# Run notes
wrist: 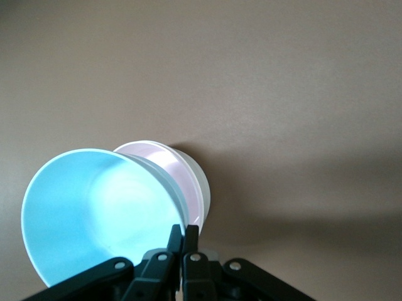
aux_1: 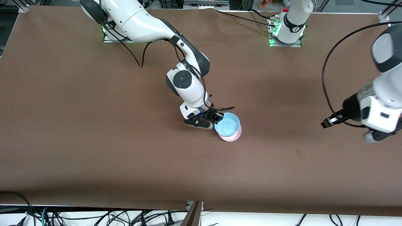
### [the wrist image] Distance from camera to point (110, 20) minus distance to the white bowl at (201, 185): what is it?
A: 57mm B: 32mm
A

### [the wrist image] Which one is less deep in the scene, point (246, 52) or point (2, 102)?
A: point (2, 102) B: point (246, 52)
B

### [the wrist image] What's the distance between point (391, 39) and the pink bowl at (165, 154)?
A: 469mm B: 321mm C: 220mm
C

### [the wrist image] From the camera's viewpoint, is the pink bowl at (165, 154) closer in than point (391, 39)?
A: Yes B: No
B

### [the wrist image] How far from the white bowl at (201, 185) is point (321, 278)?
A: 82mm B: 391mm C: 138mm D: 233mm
C

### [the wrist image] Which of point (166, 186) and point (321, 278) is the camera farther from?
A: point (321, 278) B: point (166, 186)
A

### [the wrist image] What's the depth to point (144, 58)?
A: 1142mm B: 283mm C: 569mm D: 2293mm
B

